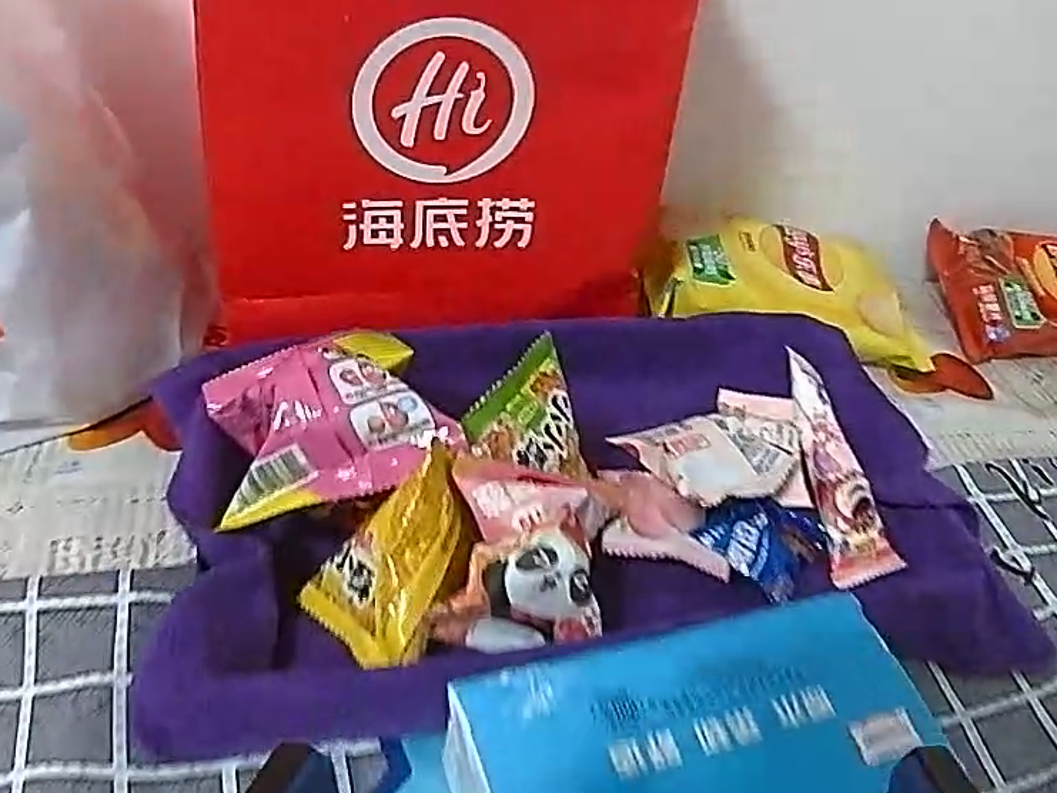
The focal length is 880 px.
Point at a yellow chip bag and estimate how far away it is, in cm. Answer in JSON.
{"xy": [401, 562], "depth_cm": 31.2}
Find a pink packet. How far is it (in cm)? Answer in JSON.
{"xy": [860, 549], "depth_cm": 40.0}
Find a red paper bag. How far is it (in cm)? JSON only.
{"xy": [441, 47], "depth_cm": 34.5}
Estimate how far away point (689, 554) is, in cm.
36.1
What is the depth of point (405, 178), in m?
0.390
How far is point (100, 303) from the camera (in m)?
0.358
